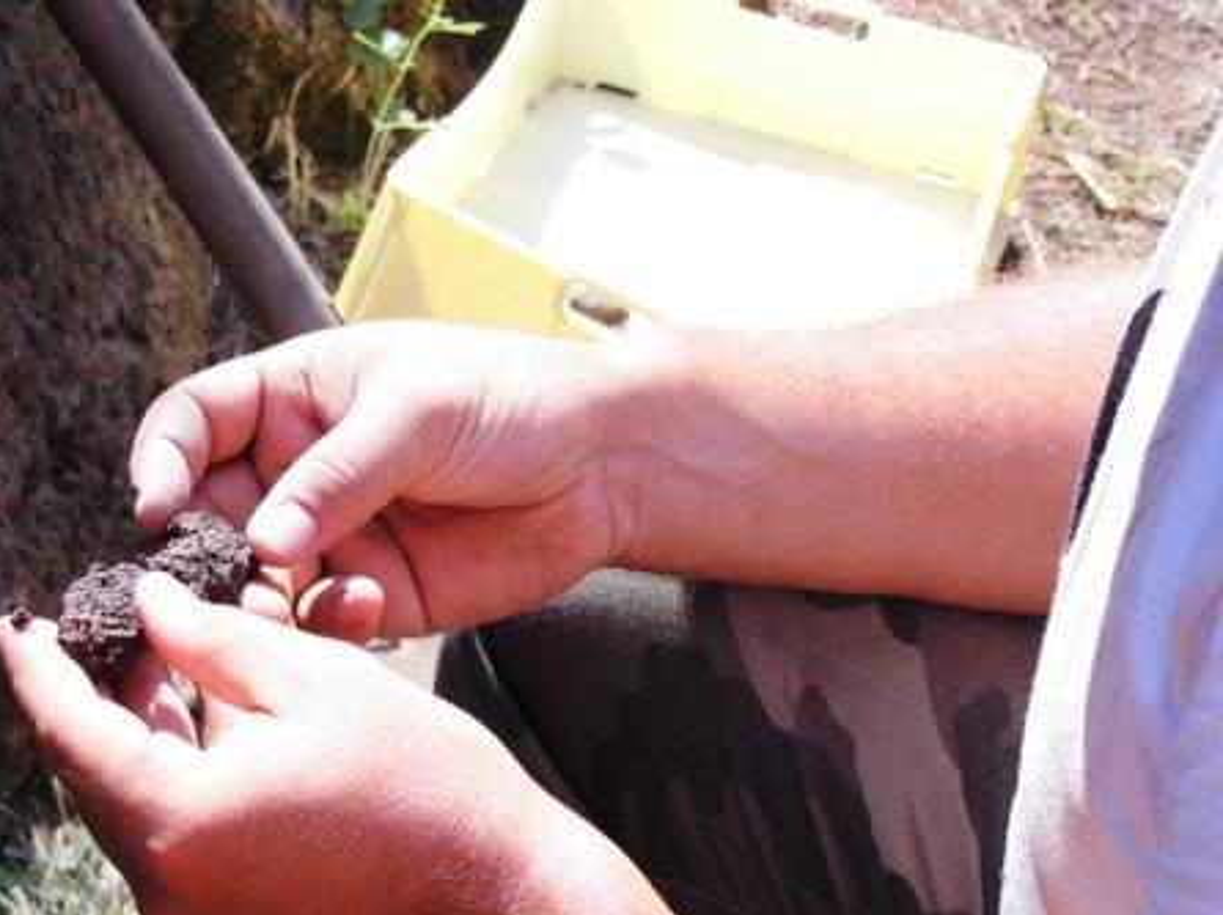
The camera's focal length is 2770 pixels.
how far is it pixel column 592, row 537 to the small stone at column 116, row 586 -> approx. 14.2 centimetres
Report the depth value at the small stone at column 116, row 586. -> approx. 72.8 centimetres
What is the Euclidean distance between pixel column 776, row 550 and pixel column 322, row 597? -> approx. 13.0 centimetres
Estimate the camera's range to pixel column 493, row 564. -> approx. 79.2 centimetres
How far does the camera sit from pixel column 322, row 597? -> approx. 75.2 centimetres
